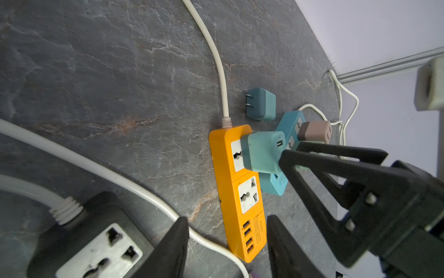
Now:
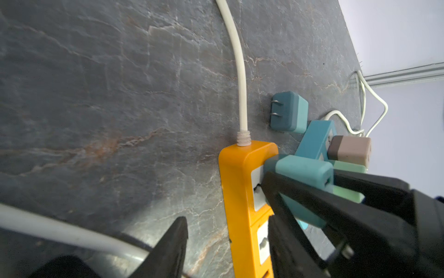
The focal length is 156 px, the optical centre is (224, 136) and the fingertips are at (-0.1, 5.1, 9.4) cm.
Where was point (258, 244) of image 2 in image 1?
[240, 197]
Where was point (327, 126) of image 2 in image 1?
[296, 114]
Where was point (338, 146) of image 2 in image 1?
[305, 129]
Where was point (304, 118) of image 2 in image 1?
[272, 107]
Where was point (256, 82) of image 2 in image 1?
[232, 82]
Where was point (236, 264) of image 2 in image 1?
[225, 219]
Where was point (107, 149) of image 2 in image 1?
[129, 126]
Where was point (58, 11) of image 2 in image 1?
[100, 44]
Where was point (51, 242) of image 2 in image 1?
[100, 180]
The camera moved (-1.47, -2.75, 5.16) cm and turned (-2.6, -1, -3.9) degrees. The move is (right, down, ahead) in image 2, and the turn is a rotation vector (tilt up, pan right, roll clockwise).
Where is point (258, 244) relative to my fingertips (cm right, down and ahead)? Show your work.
In image 1: (240, 197)
Lens distortion: small
Without the rotation = (240, 197) rotated by (2.6, 1, 3.9) degrees = (239, 190)
Shift in y = 190 - 244 = -54 px
Pixels from centre = 190 - 136 = 54 px
Depth = (focal length * move down - pixels from centre * move ahead) / shift = (156 * (-2.75) - 54 * 5.16) / (-54) = (-429 - 278.64) / (-54) = -707.64 / (-54) = 13.1 cm
Right of the camera ≈ 2.9 cm
Down from the camera ≈ 8.4 cm
From the fingertips = (right, down, depth) - fingertips = (2.9, 8.4, 13.1) - (-0.1, 5.1, 9.4) = (3.0, 3.3, 3.7) cm
Is that point where the fingertips would close? no
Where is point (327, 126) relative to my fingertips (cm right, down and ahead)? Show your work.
In image 1: (296, 114)
Lens distortion: small
Without the rotation = (296, 114) rotated by (2.6, 1, 3.9) degrees = (301, 112)
Shift in x = 301 - 327 = -26 px
Pixels from centre = 301 - 224 = 77 px
Depth = (focal length * move right - pixels from centre * move ahead) / shift = (156 * (-1.47) - 77 * 5.16) / (-26) = (-229.32 - 397.32) / (-26) = -626.64 / (-26) = 24.1 cm
Right of the camera = (x - centre x) * depth / focal length = (327 - 224) * 24.1 / 156 = 15.9 cm
Down from the camera = (y - centre y) * depth / focal length = (126 - 136) * 24.1 / 156 = -1.5 cm
From the fingertips = (right, down, depth) - fingertips = (15.9, -1.5, 24.1) - (-0.1, 5.1, 9.4) = (16.0, -6.6, 14.7) cm
Is that point where the fingertips would close? no
